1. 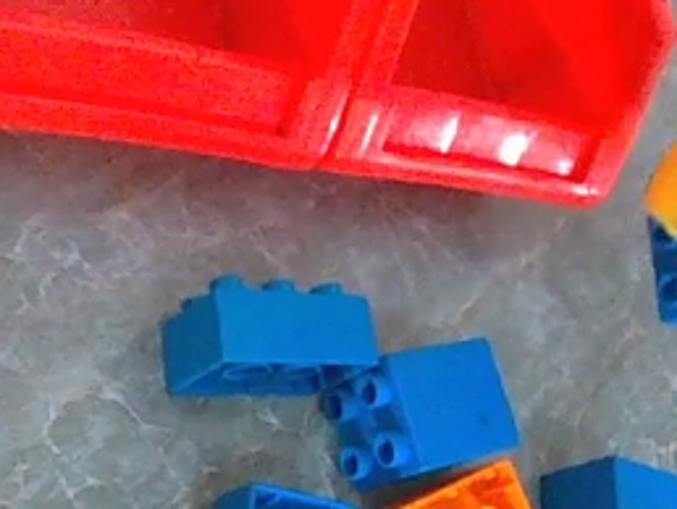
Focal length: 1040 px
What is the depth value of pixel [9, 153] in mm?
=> 274 millimeters
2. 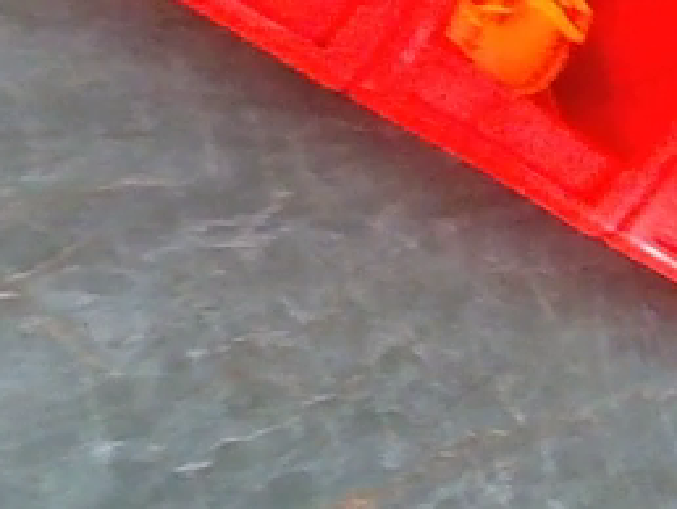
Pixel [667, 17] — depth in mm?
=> 388 millimeters
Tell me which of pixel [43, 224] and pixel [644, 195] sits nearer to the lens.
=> pixel [43, 224]
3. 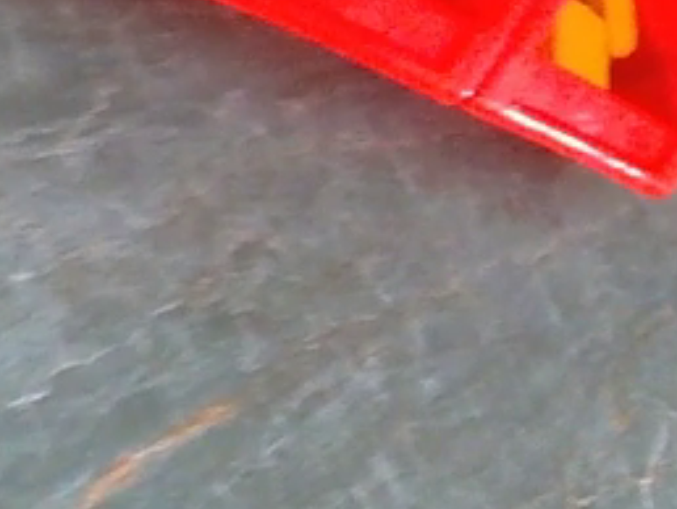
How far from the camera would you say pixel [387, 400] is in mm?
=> 343 millimeters
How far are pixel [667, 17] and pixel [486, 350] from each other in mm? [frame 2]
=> 143 millimeters
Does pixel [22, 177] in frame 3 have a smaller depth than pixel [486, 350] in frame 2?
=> yes
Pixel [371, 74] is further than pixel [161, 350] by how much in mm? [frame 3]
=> 83 millimeters
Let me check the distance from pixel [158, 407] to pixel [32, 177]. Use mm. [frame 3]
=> 72 millimeters
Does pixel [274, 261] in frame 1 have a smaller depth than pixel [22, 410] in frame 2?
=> no
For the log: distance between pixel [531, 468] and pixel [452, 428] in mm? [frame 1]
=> 66 millimeters
